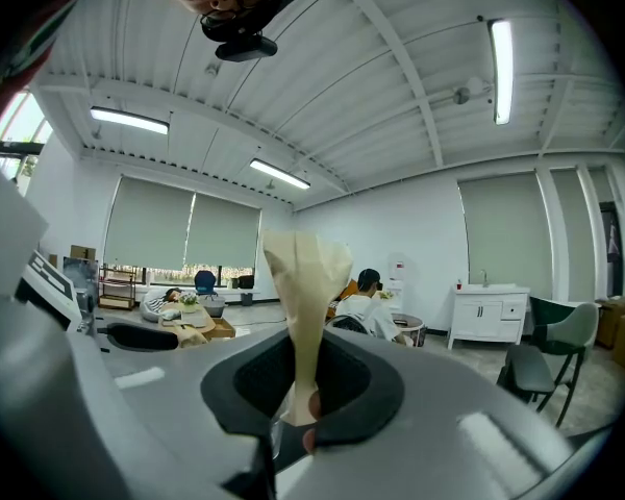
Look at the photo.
From where the camera sits, does the surface at (432, 146) lie nearer than the surface at (216, 231)?
yes

How far back is the surface at (316, 208) relative to the surface at (422, 208), as seen by the camera?
174cm

Can you see whether the surface at (279, 205) or the surface at (398, 288) is farther from the camera?
the surface at (279, 205)

Distance of the surface at (300, 219) from the lens?
446cm

how far is the surface at (316, 208) from the surface at (422, 208) in real life
252cm

